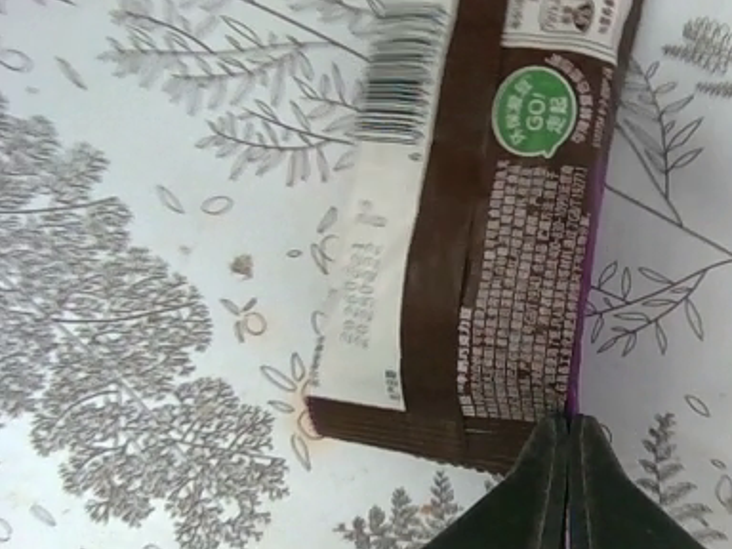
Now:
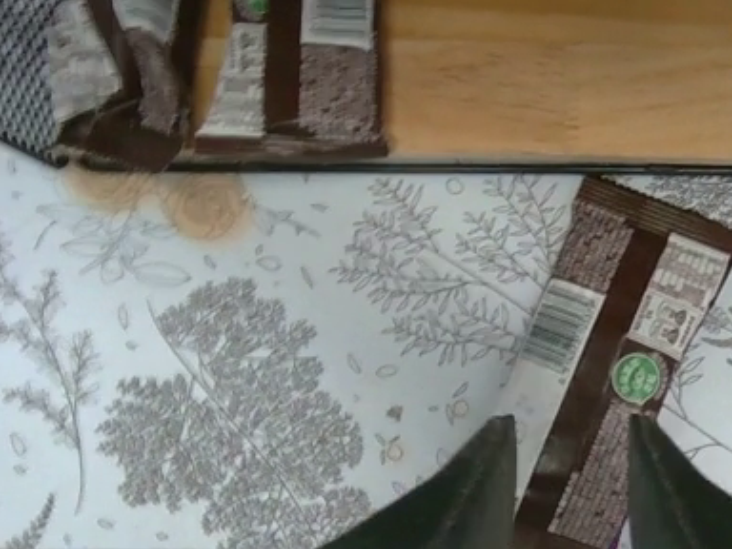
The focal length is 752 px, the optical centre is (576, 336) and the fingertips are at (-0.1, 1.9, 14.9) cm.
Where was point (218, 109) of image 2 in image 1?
out of view
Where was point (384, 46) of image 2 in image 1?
out of view
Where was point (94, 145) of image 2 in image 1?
out of view
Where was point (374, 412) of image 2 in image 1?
[214, 269]
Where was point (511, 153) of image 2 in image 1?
out of view
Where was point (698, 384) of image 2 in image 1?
[696, 164]
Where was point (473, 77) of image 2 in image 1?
out of view
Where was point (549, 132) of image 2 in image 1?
out of view
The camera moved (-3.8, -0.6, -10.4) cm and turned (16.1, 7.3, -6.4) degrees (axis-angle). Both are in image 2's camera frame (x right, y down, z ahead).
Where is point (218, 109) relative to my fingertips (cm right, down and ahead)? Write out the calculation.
In image 1: out of view, so can't triangulate
Estimated depth ~ 25.0 cm
Right of the camera = (x - centre x) * depth / focal length = (218 - 576) * 25.0 / 752 = -11.9 cm
Down from the camera = (y - centre y) * depth / focal length = (109 - 336) * 25.0 / 752 = -7.5 cm
Offset = (right, down, depth) - fingertips = (-11.9, -7.5, 25.0) - (-0.1, 1.9, 14.9) = (-11.8, -9.4, 10.1) cm
If I closed now, would that point be between the fingertips? no
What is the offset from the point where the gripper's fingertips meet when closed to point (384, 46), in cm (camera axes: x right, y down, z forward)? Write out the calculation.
In image 1: out of view, so can't triangulate
Estimated depth ~ 26.7 cm
Right of the camera = (x - centre x) * depth / focal length = (384 - 576) * 26.7 / 752 = -6.8 cm
Down from the camera = (y - centre y) * depth / focal length = (46 - 336) * 26.7 / 752 = -10.3 cm
Offset = (right, down, depth) - fingertips = (-6.8, -10.3, 26.7) - (-0.1, 1.9, 14.9) = (-6.7, -12.2, 11.8) cm
If I closed now, would that point be between the fingertips? no
